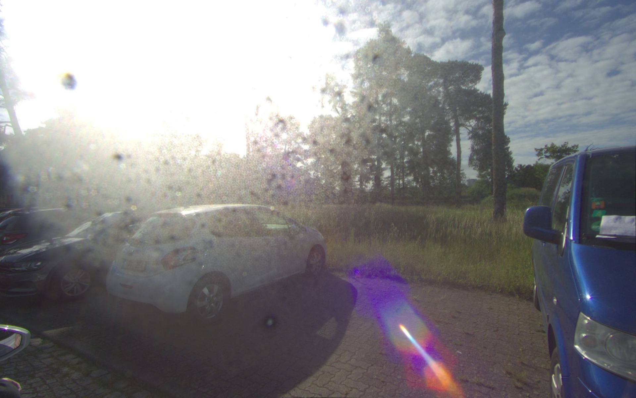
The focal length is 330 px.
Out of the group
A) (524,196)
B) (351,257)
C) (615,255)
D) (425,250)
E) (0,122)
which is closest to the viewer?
(615,255)

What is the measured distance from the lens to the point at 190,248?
402 cm

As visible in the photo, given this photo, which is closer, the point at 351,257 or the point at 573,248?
the point at 573,248

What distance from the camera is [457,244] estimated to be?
7.19 meters

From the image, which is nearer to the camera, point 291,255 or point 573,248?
point 573,248

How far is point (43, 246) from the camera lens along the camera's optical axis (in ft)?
17.3

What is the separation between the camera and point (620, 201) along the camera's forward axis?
2.79m

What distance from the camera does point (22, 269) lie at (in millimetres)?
5016

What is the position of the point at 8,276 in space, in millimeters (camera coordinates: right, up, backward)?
(-4659, -1034, -4882)

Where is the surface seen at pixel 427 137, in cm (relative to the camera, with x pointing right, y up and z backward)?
(1816, 1086, -5411)

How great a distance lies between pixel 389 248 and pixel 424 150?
131 ft

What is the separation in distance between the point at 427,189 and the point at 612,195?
140 feet

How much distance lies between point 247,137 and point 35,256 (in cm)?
2766

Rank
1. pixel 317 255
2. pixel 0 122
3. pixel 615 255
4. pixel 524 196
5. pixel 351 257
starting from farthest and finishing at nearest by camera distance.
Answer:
pixel 524 196
pixel 0 122
pixel 351 257
pixel 317 255
pixel 615 255

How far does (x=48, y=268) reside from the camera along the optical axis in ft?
16.7

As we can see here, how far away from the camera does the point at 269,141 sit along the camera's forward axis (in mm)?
60771

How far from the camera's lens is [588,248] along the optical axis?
1.81 m

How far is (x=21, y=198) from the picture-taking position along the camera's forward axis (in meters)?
75.3

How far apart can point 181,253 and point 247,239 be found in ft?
3.51

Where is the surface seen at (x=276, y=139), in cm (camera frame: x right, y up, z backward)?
(-803, 1194, -6149)

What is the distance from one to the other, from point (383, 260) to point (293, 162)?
167 feet

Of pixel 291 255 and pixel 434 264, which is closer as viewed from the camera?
pixel 291 255

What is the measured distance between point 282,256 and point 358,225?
6.11m
